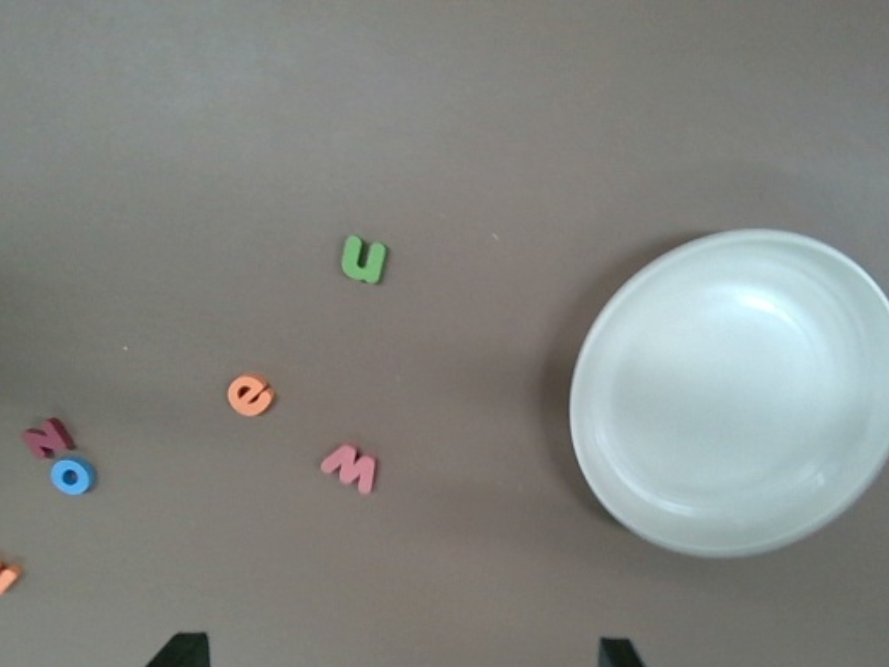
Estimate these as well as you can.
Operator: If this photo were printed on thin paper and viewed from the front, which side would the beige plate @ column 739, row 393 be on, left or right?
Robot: right
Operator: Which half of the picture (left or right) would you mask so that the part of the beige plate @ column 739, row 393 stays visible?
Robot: left
